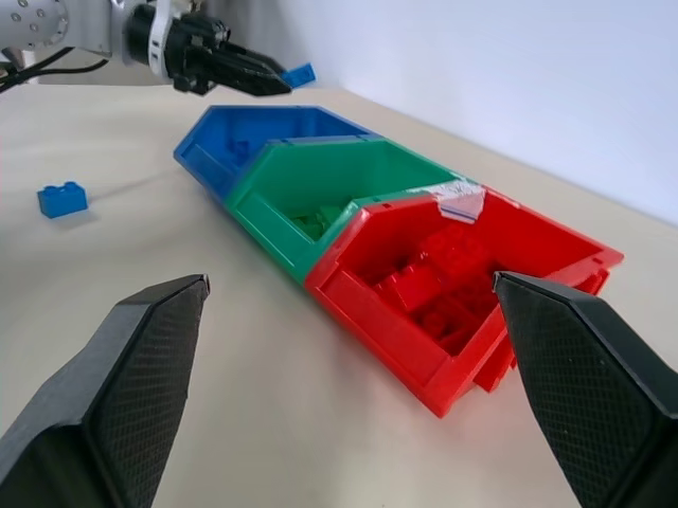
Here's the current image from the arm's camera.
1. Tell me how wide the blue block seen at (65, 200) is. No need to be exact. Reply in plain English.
Edge to edge, the blue block seen at (65, 200) spans 1 inch.
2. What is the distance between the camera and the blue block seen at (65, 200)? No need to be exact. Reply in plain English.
The blue block seen at (65, 200) is at a depth of 13 inches.
